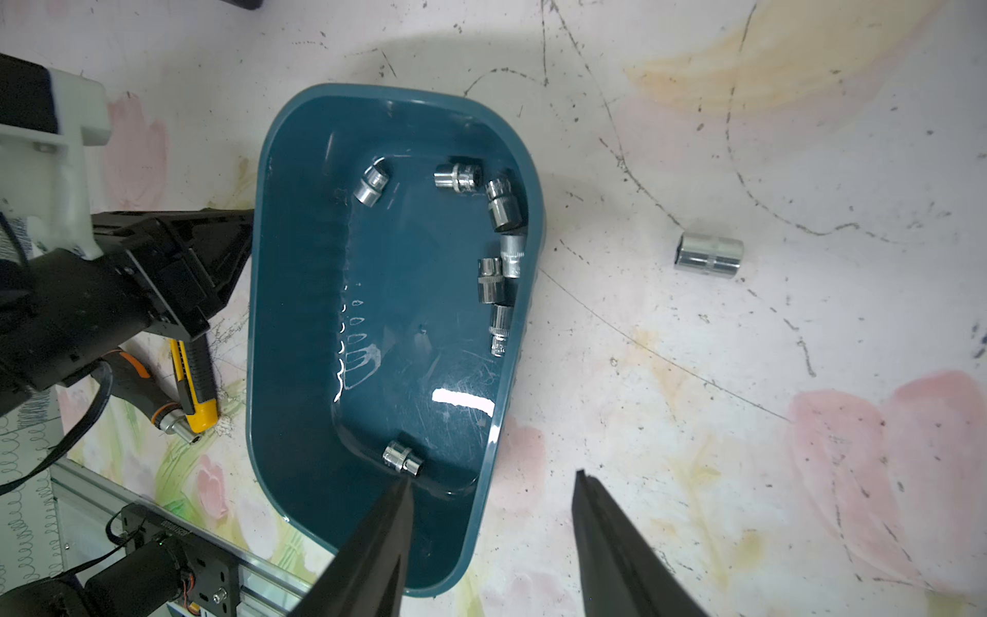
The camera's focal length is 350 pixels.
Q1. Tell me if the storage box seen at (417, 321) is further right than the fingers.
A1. No

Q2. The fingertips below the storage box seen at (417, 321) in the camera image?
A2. Yes.

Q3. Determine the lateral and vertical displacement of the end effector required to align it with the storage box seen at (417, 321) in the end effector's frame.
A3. It's 51 millimetres left and 32 millimetres down.

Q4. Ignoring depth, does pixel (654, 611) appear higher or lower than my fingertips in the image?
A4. In the image, pixel (654, 611) appears lower than the fingertips.

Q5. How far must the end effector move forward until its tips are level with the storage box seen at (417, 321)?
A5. 149 millimetres along the approach axis.

